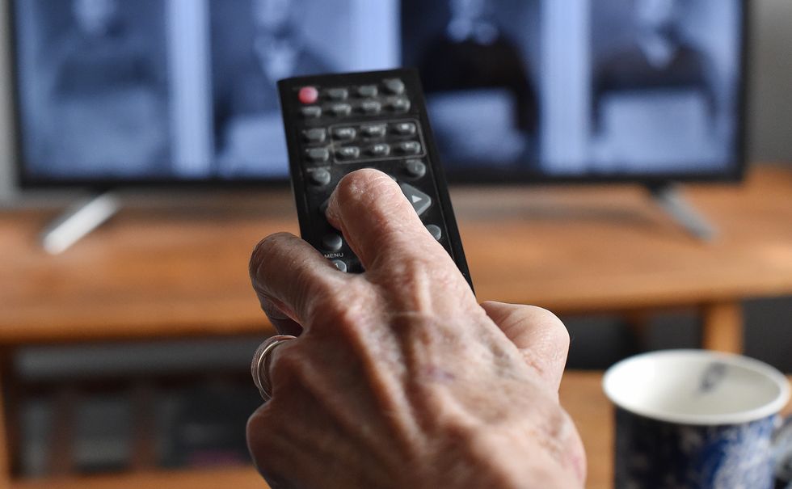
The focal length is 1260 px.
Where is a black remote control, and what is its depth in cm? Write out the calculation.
Pixel: (364, 141)
Opposite edges: (304, 77), (470, 285)
Apparent size = sqrt((470 - 304)^2 + (285 - 77)^2) = 266 px
Actual size ≈ 10.0 cm
Depth = focal length * actual size / apparent size = 1260 * 10.0 / 266 = 47.4 cm
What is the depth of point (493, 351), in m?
0.360
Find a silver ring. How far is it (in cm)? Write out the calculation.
Pixel: (265, 364)
Opposite edges: (261, 398), (275, 335)
Apparent size = sqrt((275 - 261)^2 + (398 - 335)^2) = 65 px
Actual size ≈ 2.1 cm
Depth = focal length * actual size / apparent size = 1260 * 2.1 / 65 = 40.7 cm
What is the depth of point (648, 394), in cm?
53.8
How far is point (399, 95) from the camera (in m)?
0.490
